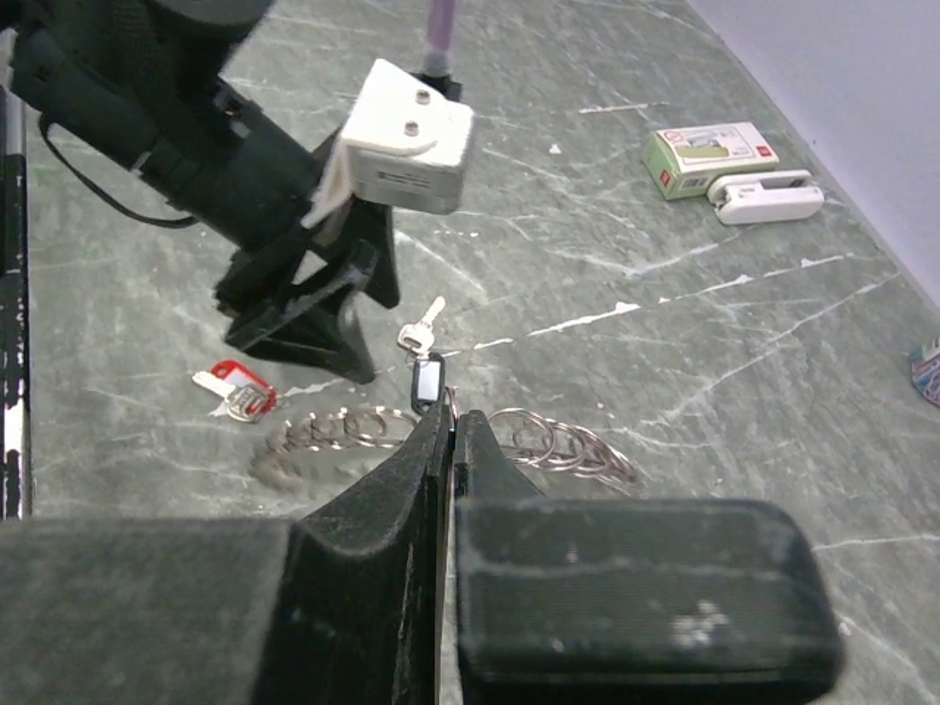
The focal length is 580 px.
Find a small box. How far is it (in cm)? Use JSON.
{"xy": [686, 157], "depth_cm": 50.9}
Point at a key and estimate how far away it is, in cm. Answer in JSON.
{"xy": [416, 337], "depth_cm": 42.2}
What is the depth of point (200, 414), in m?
0.372
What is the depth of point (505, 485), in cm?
9.2
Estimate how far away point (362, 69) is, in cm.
55.7
